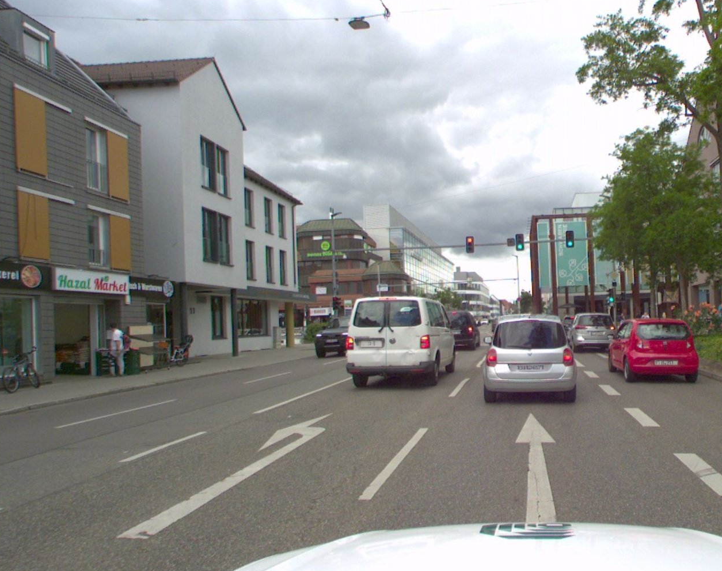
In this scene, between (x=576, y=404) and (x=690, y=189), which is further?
(x=690, y=189)

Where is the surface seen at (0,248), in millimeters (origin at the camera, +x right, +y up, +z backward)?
(-8990, 892, -18069)

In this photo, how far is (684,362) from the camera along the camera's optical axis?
35.1ft

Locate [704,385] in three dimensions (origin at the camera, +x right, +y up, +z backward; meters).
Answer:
(7.33, -2.12, -10.50)

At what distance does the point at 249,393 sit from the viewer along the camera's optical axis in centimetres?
1307

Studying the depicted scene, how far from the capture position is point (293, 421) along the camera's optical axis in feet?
29.3

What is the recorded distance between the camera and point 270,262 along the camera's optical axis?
4017 centimetres

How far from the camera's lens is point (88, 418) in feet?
36.7

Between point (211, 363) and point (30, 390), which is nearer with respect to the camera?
point (30, 390)

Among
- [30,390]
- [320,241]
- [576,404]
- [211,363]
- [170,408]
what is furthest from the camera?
[320,241]

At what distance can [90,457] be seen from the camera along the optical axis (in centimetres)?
746

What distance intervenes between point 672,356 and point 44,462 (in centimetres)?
1061

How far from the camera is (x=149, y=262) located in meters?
26.3

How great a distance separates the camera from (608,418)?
7.44m

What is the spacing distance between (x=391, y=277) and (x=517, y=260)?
58.5 feet

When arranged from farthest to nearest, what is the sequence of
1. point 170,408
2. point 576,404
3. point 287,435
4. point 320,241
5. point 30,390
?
point 320,241 > point 30,390 > point 170,408 > point 576,404 > point 287,435

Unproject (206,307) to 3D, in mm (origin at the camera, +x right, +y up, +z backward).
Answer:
(-7410, -1224, -32436)

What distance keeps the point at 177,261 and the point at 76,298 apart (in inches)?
234

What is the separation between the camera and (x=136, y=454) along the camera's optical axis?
23.6ft

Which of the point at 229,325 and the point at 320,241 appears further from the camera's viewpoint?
the point at 320,241

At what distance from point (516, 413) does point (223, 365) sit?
18.7 m

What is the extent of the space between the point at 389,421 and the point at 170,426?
10.5 feet

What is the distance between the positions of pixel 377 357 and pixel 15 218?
11854 millimetres
